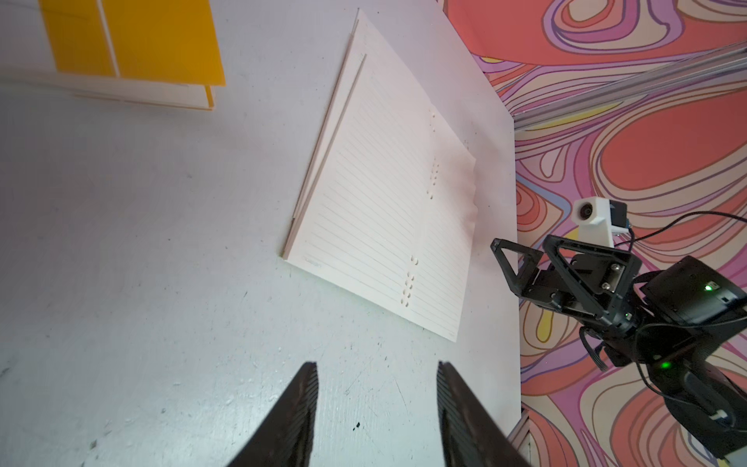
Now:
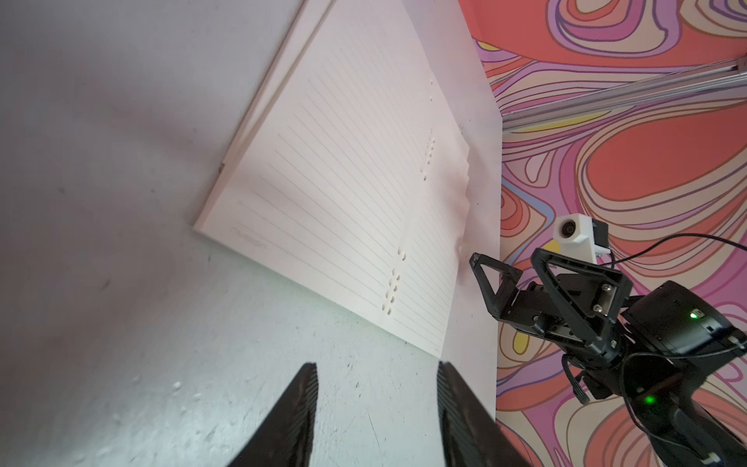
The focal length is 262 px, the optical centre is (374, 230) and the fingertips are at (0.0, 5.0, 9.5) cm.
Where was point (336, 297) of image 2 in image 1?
[366, 295]
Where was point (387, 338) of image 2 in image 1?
[407, 324]
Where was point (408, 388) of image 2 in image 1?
[427, 365]
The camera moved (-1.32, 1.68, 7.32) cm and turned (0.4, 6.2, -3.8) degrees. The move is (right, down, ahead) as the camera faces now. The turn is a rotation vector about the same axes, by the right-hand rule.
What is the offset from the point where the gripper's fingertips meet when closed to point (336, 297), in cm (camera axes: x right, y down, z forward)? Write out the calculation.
Same point in image 1: (366, 295)
Lens distortion: small
Without the rotation = (366, 295) rotated by (-0.4, -6.2, 3.8) degrees = (333, 296)
Shift in x = 333 − 336 = -3 px, too small to triangulate
Depth ≈ 18.0 cm
Right of the camera ≈ -2.6 cm
Down from the camera ≈ 4.4 cm
From the fingertips = (right, down, depth) − fingertips = (-2.6, 4.4, 18.0) − (0.0, 5.0, 9.5) = (-2.6, -0.6, 8.5) cm
Would closing now pinch that exact spot? no
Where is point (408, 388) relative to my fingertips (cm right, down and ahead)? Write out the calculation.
Same point in image 1: (427, 365)
Lens distortion: small, but non-square pixels can throw off triangulation
Depth ≈ 26.1 cm
Right of the camera ≈ 3.3 cm
Down from the camera ≈ 14.9 cm
From the fingertips = (right, down, depth) − fingertips = (3.3, 14.9, 26.1) − (0.0, 5.0, 9.5) = (3.3, 9.9, 16.6) cm
Would closing now pinch that exact spot? no
